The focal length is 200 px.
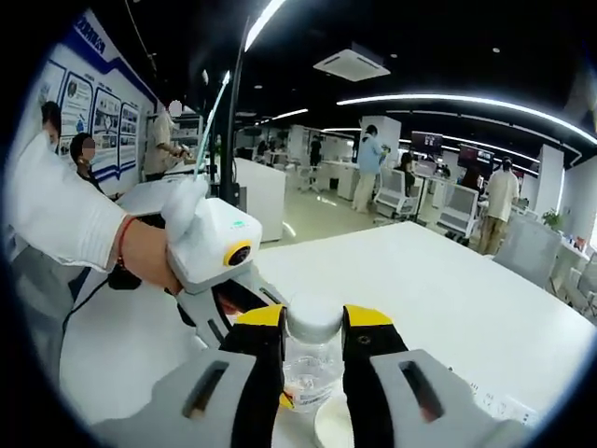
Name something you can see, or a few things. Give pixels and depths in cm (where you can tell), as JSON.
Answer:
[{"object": "cap", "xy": [312, 315], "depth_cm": 10.1}, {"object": "bottle", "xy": [309, 373]}, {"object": "power strip", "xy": [504, 406]}]

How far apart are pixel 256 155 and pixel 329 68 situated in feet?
9.70

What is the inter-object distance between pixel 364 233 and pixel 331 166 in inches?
170.17

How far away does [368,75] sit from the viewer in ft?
8.34

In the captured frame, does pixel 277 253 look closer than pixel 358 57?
Yes

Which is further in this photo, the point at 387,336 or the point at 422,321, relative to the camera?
the point at 422,321

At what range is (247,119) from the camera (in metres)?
4.72

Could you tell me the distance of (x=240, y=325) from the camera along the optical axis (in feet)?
0.25

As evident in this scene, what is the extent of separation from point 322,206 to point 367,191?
0.86 m

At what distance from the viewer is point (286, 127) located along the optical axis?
500.2 cm

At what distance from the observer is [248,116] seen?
468.3 cm

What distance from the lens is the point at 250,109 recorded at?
15.089ft

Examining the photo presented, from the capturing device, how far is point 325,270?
432 mm

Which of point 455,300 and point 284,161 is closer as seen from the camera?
point 455,300

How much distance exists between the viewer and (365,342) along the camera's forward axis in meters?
0.07

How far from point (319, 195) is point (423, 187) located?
7.200 ft

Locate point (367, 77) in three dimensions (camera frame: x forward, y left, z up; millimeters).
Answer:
(2628, -975, 2384)

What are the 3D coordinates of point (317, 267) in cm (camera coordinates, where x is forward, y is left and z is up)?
(44.2, -1.8, -11.5)
